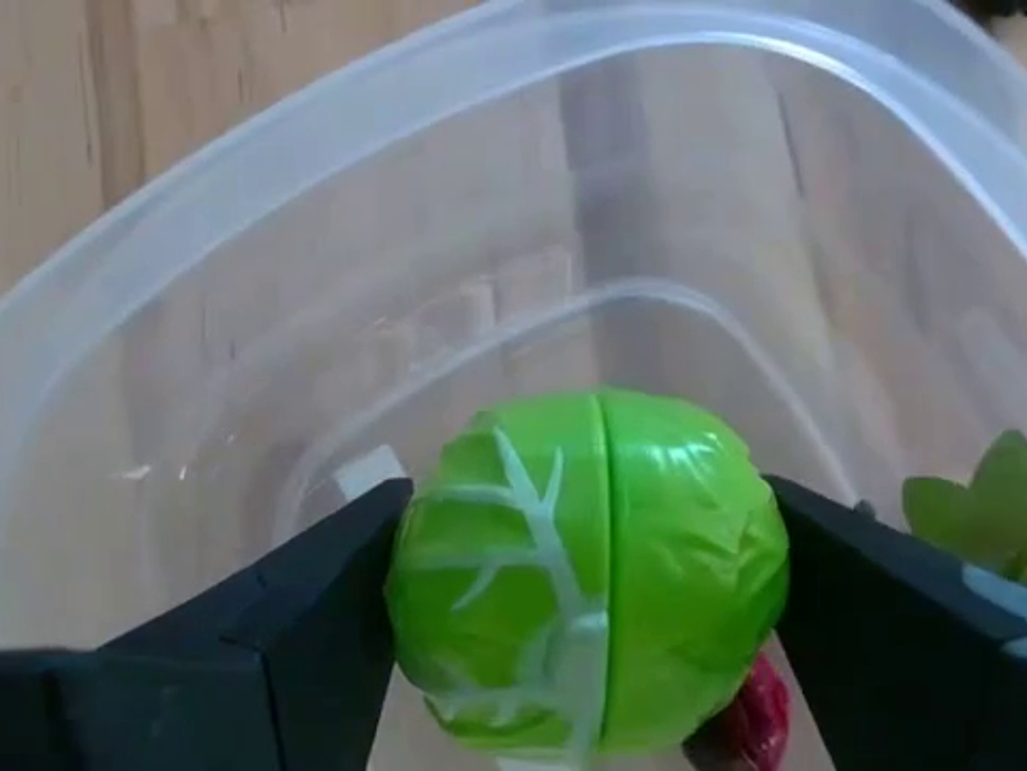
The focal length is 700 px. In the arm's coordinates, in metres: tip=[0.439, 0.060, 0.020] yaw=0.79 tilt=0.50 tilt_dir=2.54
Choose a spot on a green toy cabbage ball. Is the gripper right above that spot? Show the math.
Green toy cabbage ball: at (589, 575)
Spot straight below the gripper: (594, 506)
Error right in the image ≈ -0.001 m
Error up in the image ≈ -0.006 m
Image right, in the arm's axes = (cos(yaw), sin(yaw)) = (cos(0.79), sin(0.79)) = (0.704, 0.710)
Image up, in the arm's axes = (-sin(yaw), cos(yaw)) = (-0.710, 0.704)
Move = error right × image right + error up × image up = -0.001 × (0.704, 0.710) + (-0.006) × (-0.710, 0.704) = (0.004, -0.005) m
New position = tip + move = (0.439, 0.060) + (0.004, -0.005) = (0.443, 0.055) m
Length of the move = √(0.004² + (-0.005)²) = 0.006 m
Lined up (within 0.02 m)? 0.006 < 0.02, so yes
